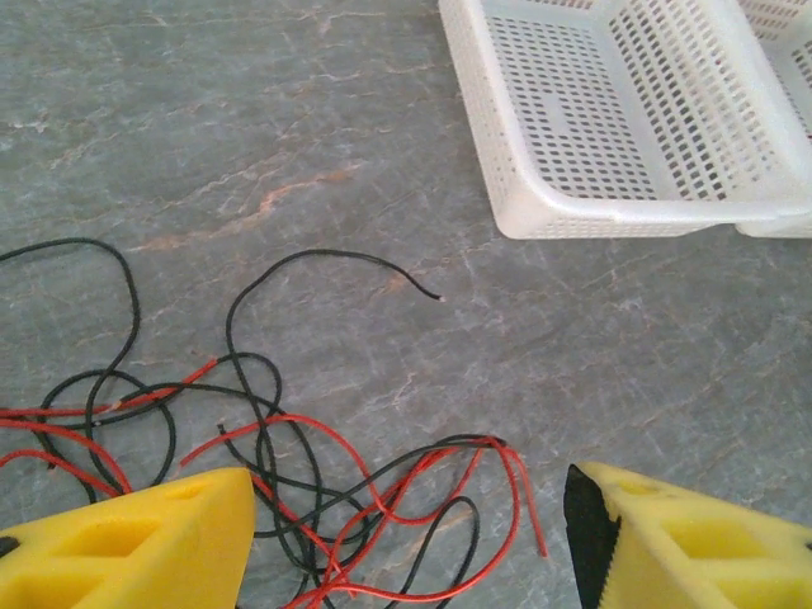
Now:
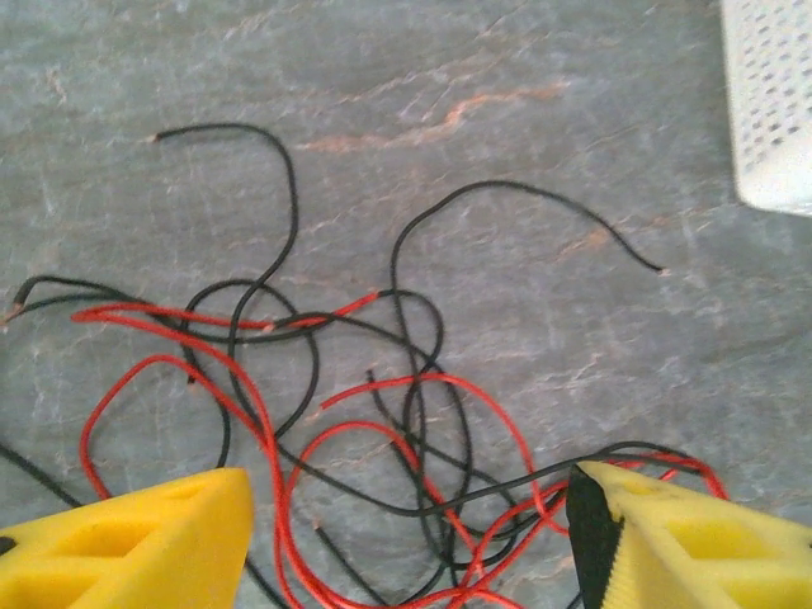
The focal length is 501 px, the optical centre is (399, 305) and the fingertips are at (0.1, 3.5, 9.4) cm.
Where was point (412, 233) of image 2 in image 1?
[242, 304]
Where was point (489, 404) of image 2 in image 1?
[328, 432]
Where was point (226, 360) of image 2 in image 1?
[86, 444]
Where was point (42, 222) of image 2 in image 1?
out of view
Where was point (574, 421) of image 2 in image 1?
[402, 431]
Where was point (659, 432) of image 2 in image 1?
[472, 424]
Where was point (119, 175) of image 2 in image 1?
out of view
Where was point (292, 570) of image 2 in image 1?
out of view
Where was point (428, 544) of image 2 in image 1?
[291, 560]
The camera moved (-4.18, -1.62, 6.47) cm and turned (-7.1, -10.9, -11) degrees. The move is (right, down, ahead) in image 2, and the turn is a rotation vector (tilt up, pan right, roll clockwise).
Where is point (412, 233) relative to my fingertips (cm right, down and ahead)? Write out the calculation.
In image 1: (242, 304)
Lens distortion: small
Corrected for the turn = (242, 304) rotated by (7.1, 10.9, 11) degrees = (349, 223)
Parallax in x = 349 − 412 = -63 px
Pixels from centre = 349 − 399 = -50 px
Depth = (focal length × move right − pixels from centre × move ahead) / parallax = (501 × (-4.18) − (-50) × 6.47) / (-63) = (-2094.18 − (-323.5)) / (-63) = -1770.68 / (-63) = 28.1 cm
Right of the camera = (x − centre x) × depth / focal length = (412 − 399) × 28.1 / 501 = 0.7 cm
Down from the camera = (y − centre y) × depth / focal length = (233 − 305) × 28.1 / 501 = -4.0 cm
From the fingertips = (right, down, depth) − fingertips = (0.7, -4.0, 28.1) − (0.1, 3.5, 9.4) = (0.6, -7.5, 18.7) cm
Would closing now pinch that exact spot? no
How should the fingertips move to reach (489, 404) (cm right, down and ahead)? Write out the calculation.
In image 1: (328, 432)
Lens distortion: small
Corrected for the turn = (328, 432) rotated by (7.1, 10.9, 11) degrees = (408, 360)
Parallax in x = 408 − 489 = -81 px
Pixels from centre = 408 − 399 = 9 px
Depth = (focal length × move right − pixels from centre × move ahead) / parallax = (501 × (-4.18) − 9 × 6.47) / (-81) = (-2094.18 − 58.23) / (-81) = -2152.41 / (-81) = 26.6 cm
Right of the camera = (x − centre x) × depth / focal length = (489 − 399) × 26.6 / 501 = 4.8 cm
Down from the camera = (y − centre y) × depth / focal length = (404 − 305) × 26.6 / 501 = 5.3 cm
From the fingertips = (right, down, depth) − fingertips = (4.8, 5.3, 26.6) − (0.1, 3.5, 9.4) = (4.7, 1.8, 17.2) cm
Would closing now pinch that exact spot? no
